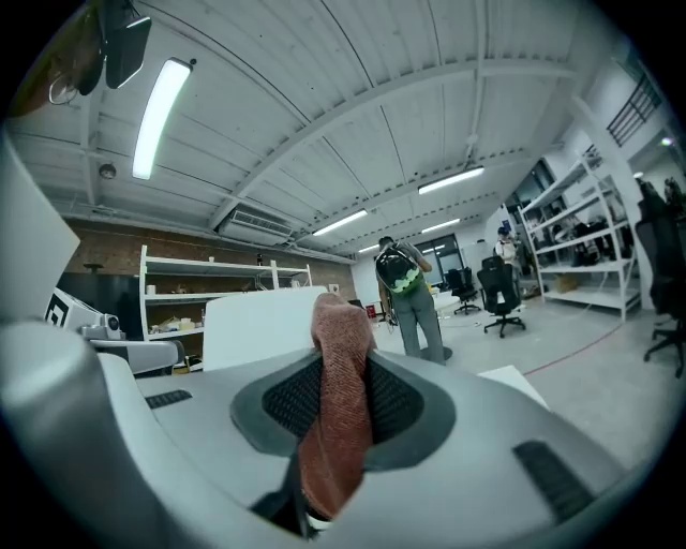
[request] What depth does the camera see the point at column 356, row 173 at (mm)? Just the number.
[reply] 2322
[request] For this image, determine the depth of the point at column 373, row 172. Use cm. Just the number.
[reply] 235.1
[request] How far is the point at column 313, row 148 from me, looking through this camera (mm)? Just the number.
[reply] 1720
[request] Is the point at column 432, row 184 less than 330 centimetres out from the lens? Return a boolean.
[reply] true
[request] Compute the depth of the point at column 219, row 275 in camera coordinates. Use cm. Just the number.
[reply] 245.9
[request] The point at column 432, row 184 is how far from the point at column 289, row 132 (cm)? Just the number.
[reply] 217.6
